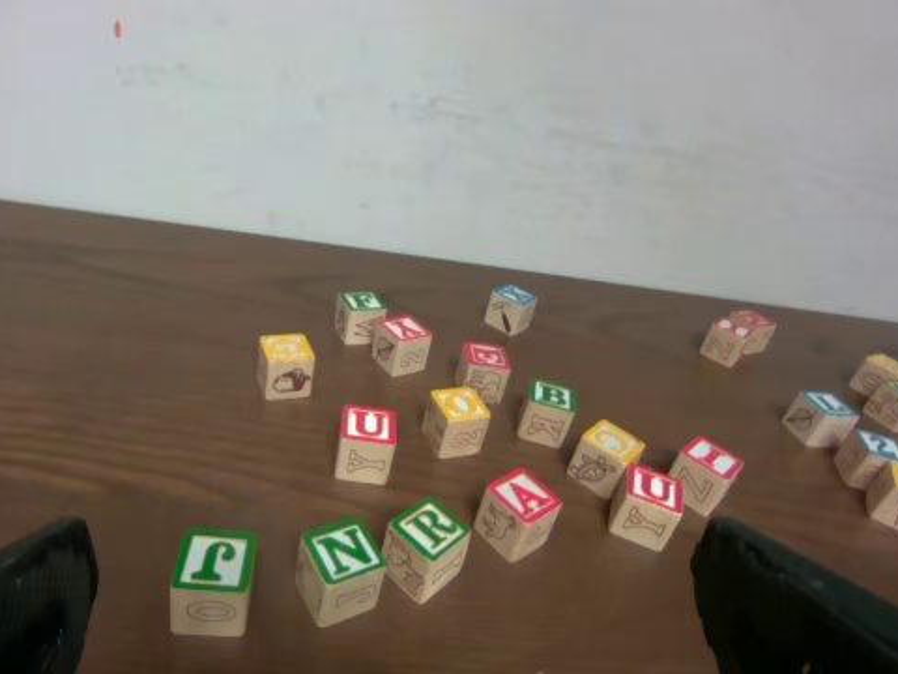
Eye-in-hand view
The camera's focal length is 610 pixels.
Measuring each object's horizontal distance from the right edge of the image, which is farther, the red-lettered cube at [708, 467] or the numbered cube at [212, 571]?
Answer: the numbered cube
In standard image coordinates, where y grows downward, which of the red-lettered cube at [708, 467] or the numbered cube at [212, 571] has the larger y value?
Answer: the numbered cube
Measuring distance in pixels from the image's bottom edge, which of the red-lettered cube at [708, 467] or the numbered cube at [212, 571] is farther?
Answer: the red-lettered cube
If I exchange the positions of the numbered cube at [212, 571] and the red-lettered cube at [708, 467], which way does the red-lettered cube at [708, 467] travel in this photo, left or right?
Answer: left
